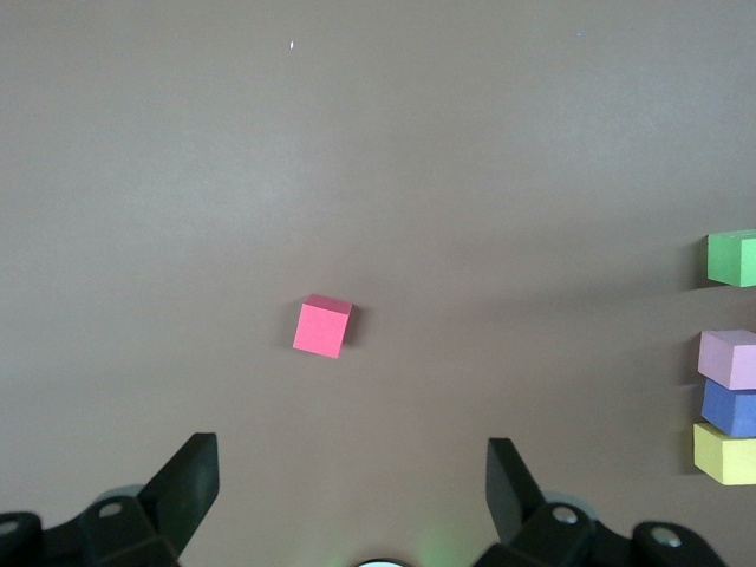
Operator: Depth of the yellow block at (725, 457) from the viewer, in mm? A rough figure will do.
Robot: 606 millimeters
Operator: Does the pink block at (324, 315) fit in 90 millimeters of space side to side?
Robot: Yes
